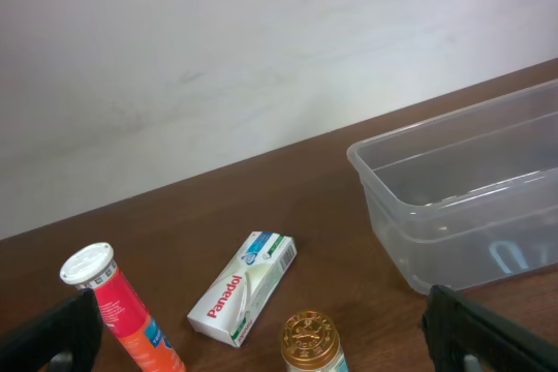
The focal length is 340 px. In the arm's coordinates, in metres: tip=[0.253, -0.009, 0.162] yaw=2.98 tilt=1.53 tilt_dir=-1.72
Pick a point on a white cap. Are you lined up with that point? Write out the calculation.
White cap: at (88, 264)
Where the gripper would land if lowered vertically: below the picture
Gap right in the picture ≈ -0.119 m
Gap up in the picture ≈ 0.086 m
Picture right, in the arm's axes = (cos(yaw), sin(yaw)) = (cos(2.98), sin(2.98)) = (-0.987, 0.161)
Picture up, in the arm's axes = (-sin(yaw), cos(yaw)) = (-0.161, -0.987)
Move = gap right * picture right + gap up * picture up = -0.119 * (-0.987, 0.161) + 0.086 * (-0.161, -0.987) = (0.104, -0.104) m
New position = tip + move = (0.253, -0.009) + (0.104, -0.104) = (0.357, -0.113) m
Length of the move = sqrt(0.104^2 + (-0.104)^2) = 0.147 m
Lined up (within 0.02 m)? 0.147 >= 0.02, so no
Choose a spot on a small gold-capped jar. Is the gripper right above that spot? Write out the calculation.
Small gold-capped jar: at (311, 339)
Where the gripper would land if lowered vertically: below the picture
Gap right in the picture ≈ -0.003 m
Gap up in the picture ≈ 0.072 m
Picture right, in the arm's axes = (cos(yaw), sin(yaw)) = (cos(2.98), sin(2.98)) = (-0.987, 0.161)
Picture up, in the arm's axes = (-sin(yaw), cos(yaw)) = (-0.161, -0.987)
Move = gap right * picture right + gap up * picture up = -0.003 * (-0.987, 0.161) + 0.072 * (-0.161, -0.987) = (-0.009, -0.072) m
New position = tip + move = (0.253, -0.009) + (-0.009, -0.072) = (0.244, -0.081) m
Length of the move = sqrt((-0.009)^2 + (-0.072)^2) = 0.073 m
Lined up (within 0.02 m)? 0.073 >= 0.02, so no
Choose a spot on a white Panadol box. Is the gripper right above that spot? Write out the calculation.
White Panadol box: at (244, 287)
Where the gripper would land if lowered vertically: below the picture
Gap right in the picture ≈ -0.060 m
Gap up in the picture ≈ 0.155 m
Picture right, in the arm's axes = (cos(yaw), sin(yaw)) = (cos(2.98), sin(2.98)) = (-0.987, 0.161)
Picture up, in the arm's axes = (-sin(yaw), cos(yaw)) = (-0.161, -0.987)
Move = gap right * picture right + gap up * picture up = -0.060 * (-0.987, 0.161) + 0.155 * (-0.161, -0.987) = (0.034, -0.163) m
New position = tip + move = (0.253, -0.009) + (0.034, -0.163) = (0.287, -0.172) m
Length of the move = sqrt(0.034^2 + (-0.163)^2) = 0.167 m
Lined up (within 0.02 m)? 0.167 >= 0.02, so no
